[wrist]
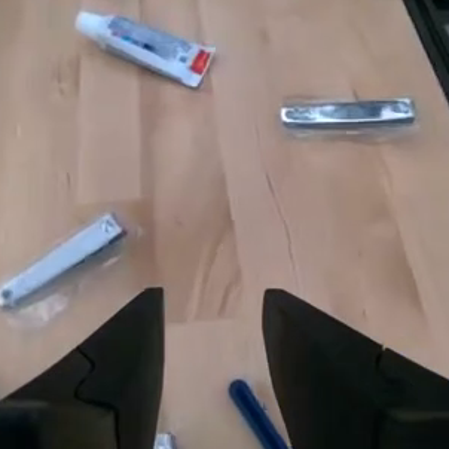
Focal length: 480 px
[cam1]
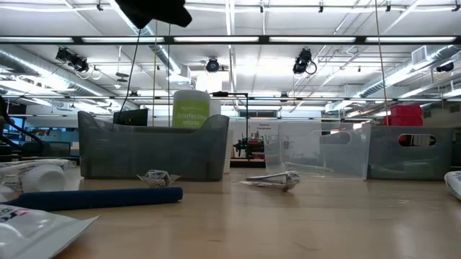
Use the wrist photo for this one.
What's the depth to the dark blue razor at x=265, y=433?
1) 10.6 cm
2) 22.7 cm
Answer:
2
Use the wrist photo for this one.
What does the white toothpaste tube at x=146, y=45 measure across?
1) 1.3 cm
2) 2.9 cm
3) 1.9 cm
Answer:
2
